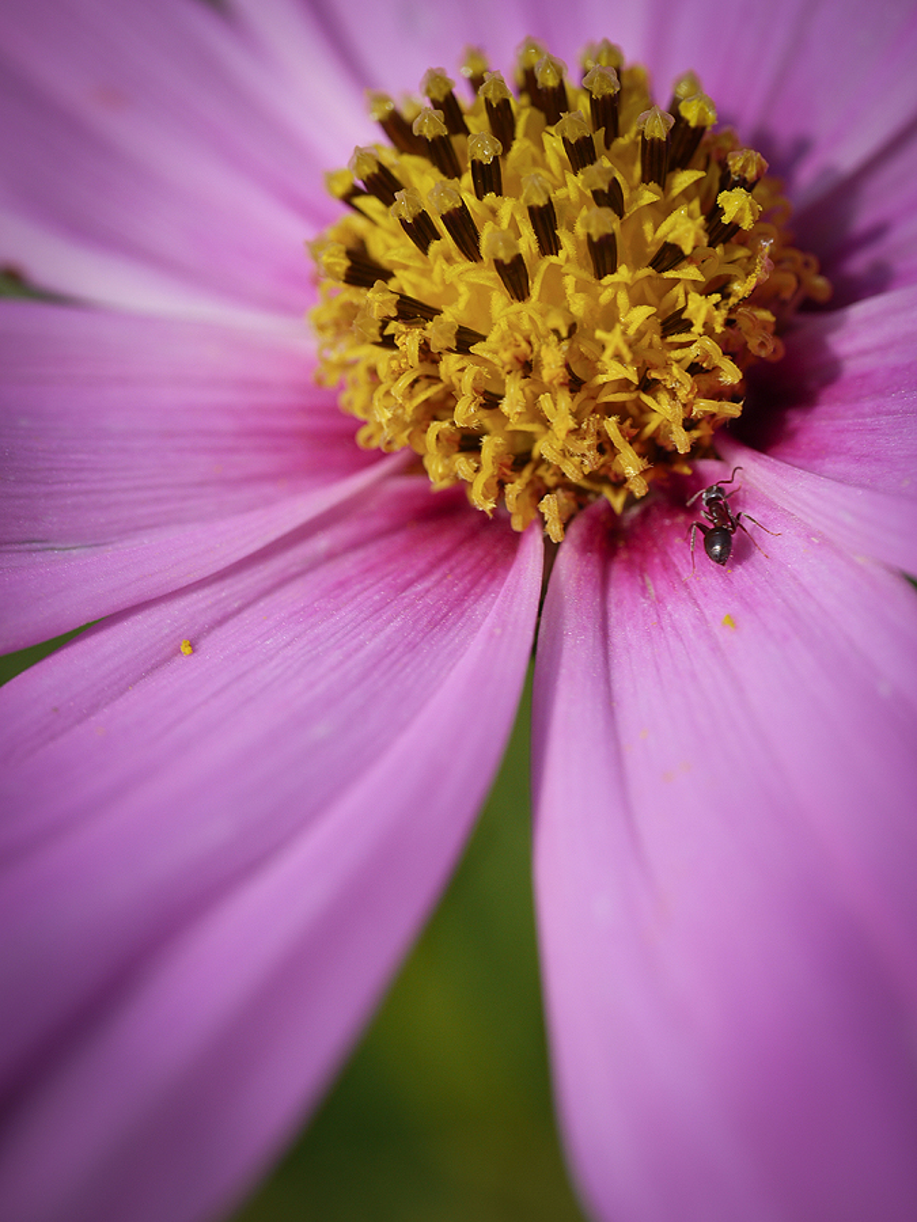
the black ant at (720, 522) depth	4 cm.
